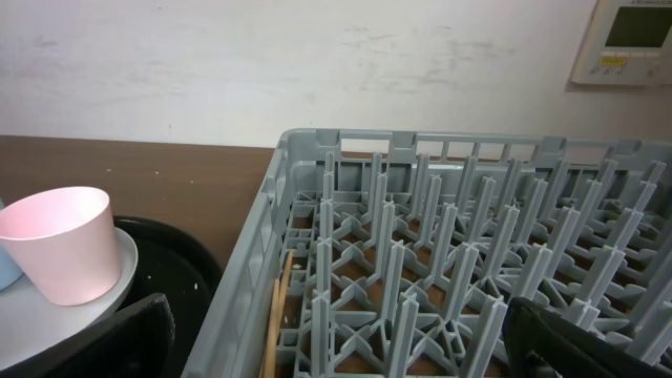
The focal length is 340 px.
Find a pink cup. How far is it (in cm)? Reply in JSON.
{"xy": [70, 251], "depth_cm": 26.2}
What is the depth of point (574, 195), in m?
0.462
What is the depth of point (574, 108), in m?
0.564
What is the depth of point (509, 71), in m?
0.544
